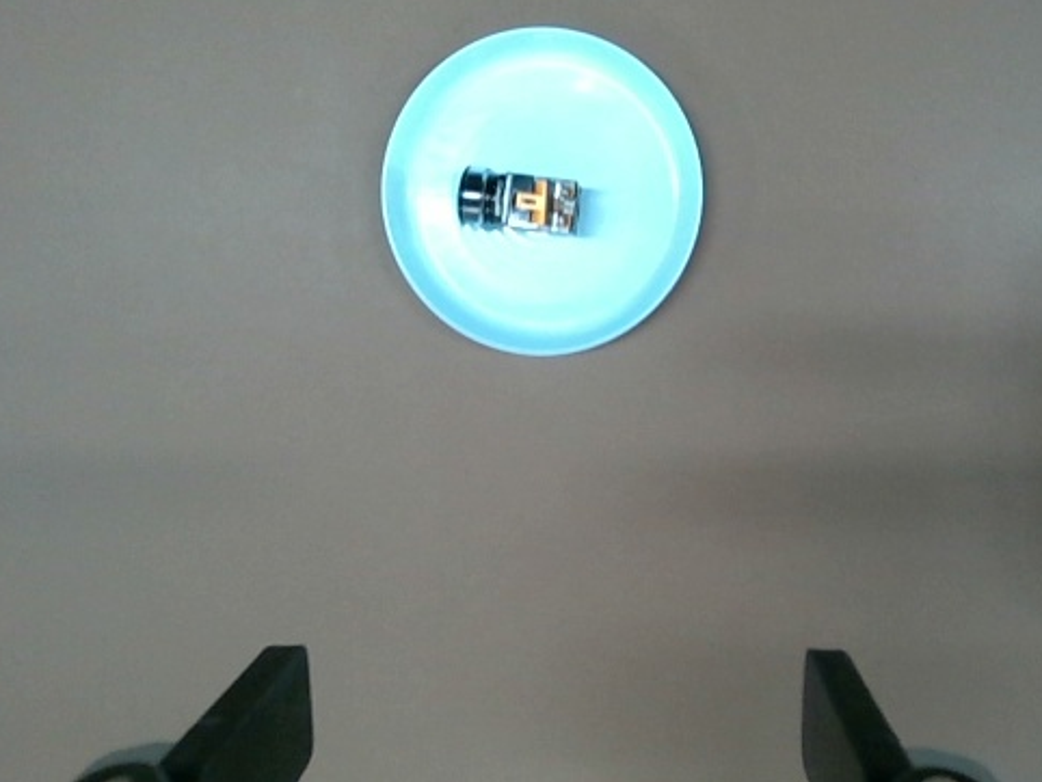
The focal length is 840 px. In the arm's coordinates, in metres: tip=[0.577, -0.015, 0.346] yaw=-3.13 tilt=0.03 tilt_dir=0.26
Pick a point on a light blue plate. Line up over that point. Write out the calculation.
Light blue plate: at (539, 100)
Spot straight below the gripper: (609, 425)
Error right in the picture ≈ -0.037 m
Error up in the picture ≈ 0.193 m
Picture right, in the arm's axes = (cos(yaw), sin(yaw)) = (cos(-3.13), sin(-3.13)) = (-1.000, -0.012)
Picture up, in the arm's axes = (-sin(yaw), cos(yaw)) = (0.012, -1.000)
Move = error right * picture right + error up * picture up = -0.037 * (-1.000, -0.012) + 0.193 * (0.012, -1.000) = (0.039, -0.193) m
Target = tip + move = (0.577, -0.015) + (0.039, -0.193) = (0.616, -0.208) m
Length of the move = sqrt(0.039^2 + (-0.193)^2) = 0.197 m
Lined up before the move (within 0.02 m)? 0.197 >= 0.02, so no
